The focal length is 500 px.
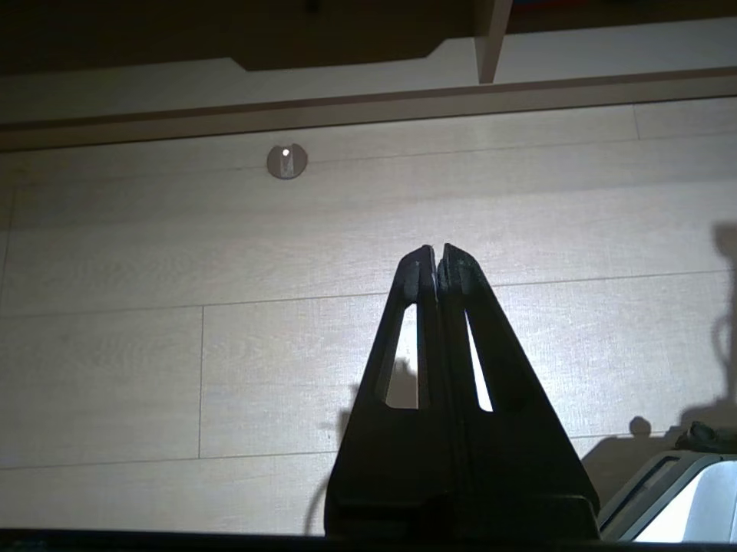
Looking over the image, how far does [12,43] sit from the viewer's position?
71.2cm

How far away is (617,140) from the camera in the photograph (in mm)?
681

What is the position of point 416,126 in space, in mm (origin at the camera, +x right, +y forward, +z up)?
(69, 711, 212)

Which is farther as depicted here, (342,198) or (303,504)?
(342,198)

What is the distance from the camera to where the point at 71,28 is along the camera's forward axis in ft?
2.33

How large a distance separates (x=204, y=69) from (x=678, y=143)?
65.3 cm

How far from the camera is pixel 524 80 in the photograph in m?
0.63

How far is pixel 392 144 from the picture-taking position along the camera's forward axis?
0.71m

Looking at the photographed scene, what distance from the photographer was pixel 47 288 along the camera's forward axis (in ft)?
2.34

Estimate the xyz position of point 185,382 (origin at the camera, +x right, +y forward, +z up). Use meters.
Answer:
(-0.239, 0.669, -0.141)

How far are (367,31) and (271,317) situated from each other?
0.40 m

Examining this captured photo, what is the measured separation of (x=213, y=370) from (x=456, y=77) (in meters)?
0.50

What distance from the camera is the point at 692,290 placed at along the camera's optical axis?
0.63m

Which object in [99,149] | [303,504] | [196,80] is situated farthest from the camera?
[99,149]

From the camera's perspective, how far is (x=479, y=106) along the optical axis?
68.0 centimetres

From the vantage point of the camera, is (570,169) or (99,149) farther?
(99,149)

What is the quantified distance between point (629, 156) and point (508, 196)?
0.18 m

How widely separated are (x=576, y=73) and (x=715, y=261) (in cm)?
30.6

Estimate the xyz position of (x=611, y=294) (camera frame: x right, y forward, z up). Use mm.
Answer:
(319, 639, -24)

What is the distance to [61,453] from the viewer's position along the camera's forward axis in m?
0.67

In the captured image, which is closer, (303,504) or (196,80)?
(303,504)

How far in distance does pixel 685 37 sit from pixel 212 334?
0.73 meters

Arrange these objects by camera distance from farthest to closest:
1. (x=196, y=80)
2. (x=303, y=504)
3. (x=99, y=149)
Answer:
(x=99, y=149) → (x=196, y=80) → (x=303, y=504)
